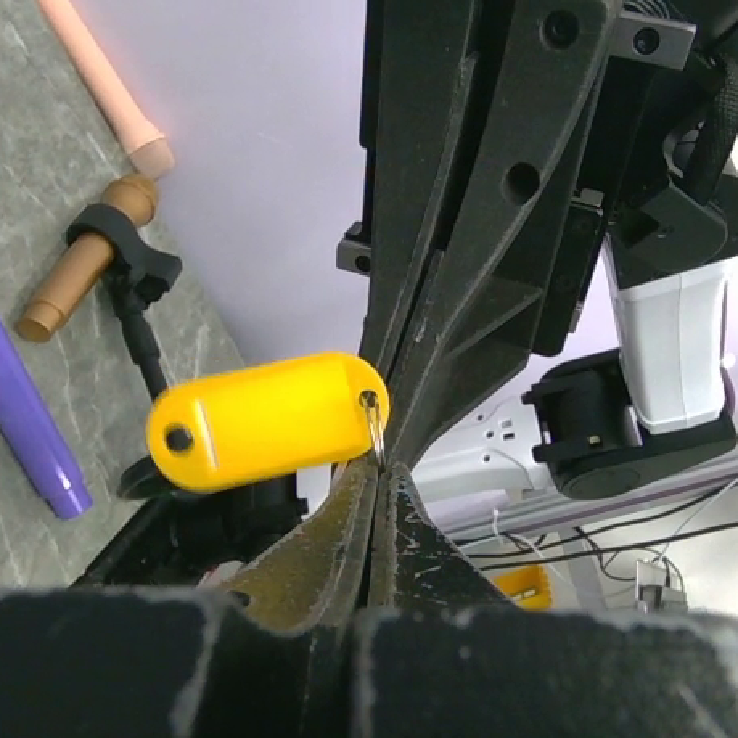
| estimated width of the yellow key tag | 2 centimeters |
| the yellow key tag major axis length | 5 centimeters |
| the yellow key tag distance to camera | 14 centimeters |
